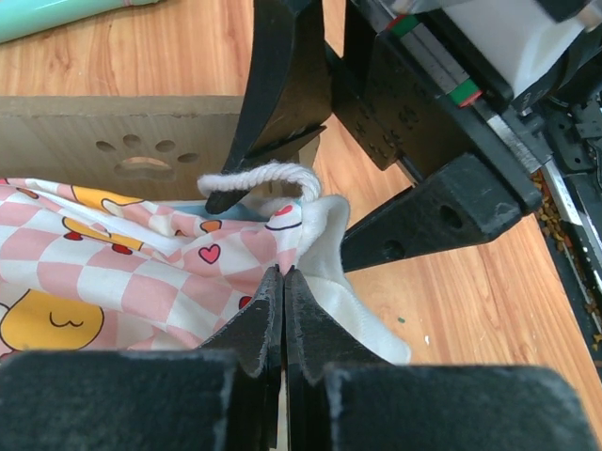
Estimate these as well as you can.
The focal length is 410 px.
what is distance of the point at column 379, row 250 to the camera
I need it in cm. 14.7 cm
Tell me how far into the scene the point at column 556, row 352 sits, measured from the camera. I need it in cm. 34.0 cm
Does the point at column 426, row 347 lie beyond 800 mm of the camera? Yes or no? no
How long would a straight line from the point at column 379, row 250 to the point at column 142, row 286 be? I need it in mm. 82 mm
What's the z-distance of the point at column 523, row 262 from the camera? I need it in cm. 36.8 cm
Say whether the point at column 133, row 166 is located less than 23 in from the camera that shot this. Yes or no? yes
